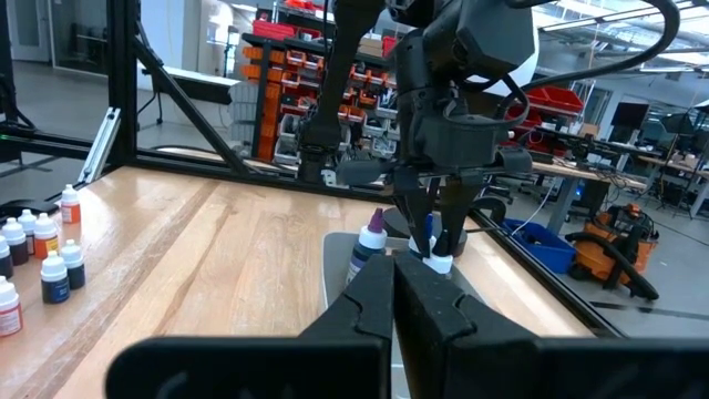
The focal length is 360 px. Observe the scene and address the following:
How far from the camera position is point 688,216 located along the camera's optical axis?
4.981 metres

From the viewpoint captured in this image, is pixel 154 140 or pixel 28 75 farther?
pixel 28 75

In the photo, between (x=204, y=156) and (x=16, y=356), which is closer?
(x=16, y=356)

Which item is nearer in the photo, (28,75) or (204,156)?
(204,156)

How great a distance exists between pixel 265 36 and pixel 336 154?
82.86 inches

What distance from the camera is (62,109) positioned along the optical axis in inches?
129.98

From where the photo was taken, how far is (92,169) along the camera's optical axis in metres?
0.591

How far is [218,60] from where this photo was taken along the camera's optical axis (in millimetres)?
4557

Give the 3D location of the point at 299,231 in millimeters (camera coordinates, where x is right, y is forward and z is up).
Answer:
(-88, 561, -46)

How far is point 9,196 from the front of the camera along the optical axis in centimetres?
215.8

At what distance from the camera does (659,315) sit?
91.61 inches

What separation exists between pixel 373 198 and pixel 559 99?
135.26 inches

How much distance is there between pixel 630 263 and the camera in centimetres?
245.0

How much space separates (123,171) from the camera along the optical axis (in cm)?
65.2

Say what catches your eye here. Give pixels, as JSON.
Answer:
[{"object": "purple-capped bottle", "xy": [368, 246]}]

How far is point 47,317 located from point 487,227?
2.187ft

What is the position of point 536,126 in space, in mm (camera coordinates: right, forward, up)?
(1668, 3277, 690)

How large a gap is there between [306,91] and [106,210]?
2.135 metres
